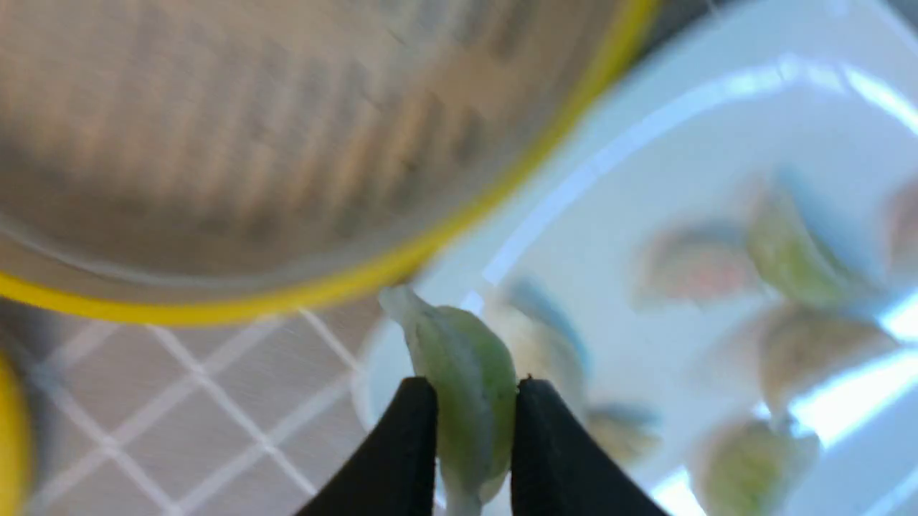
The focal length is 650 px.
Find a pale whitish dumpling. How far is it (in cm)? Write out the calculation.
Location: (820, 345)
Endpoints: (759, 379), (864, 321)
Apparent size = √((864 - 759)² + (379 - 321)²) = 120 px
Real size ≈ 4.1 cm
Distance from the camera = focal length · real size / apparent size = 650 · 4.1 / 120 = 22.2 cm
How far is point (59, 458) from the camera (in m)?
0.25
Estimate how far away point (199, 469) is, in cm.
25.3
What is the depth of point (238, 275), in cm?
22.0
